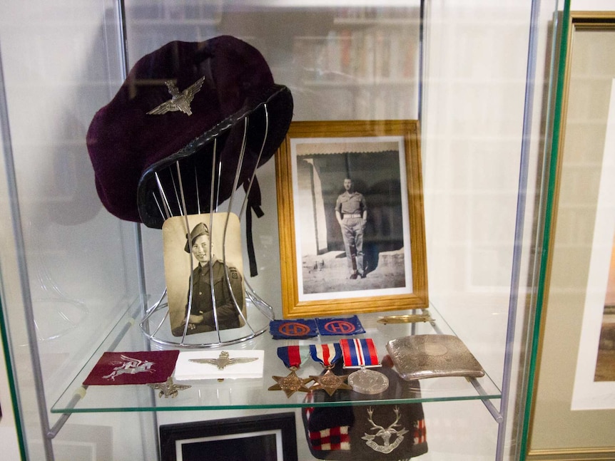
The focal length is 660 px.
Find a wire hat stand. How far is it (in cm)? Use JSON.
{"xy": [201, 197], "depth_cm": 75.6}
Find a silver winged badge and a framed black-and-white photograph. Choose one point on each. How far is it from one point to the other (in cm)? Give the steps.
Silver winged badge: at (223, 360), depth ≈ 72.6 cm
Framed black-and-white photograph: at (352, 217), depth ≈ 80.3 cm
Gap across the image ≈ 21.5 cm
Depth gap = 80.3 − 72.6 = 7.7 cm
Straight-line distance = √(gap across the image² + depth gap²) = √(21.5² + 7.7²) = 22.8 cm
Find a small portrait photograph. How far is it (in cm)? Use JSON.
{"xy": [203, 273], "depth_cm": 75.0}
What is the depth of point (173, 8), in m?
0.745
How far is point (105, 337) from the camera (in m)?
0.769
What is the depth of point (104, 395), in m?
0.706
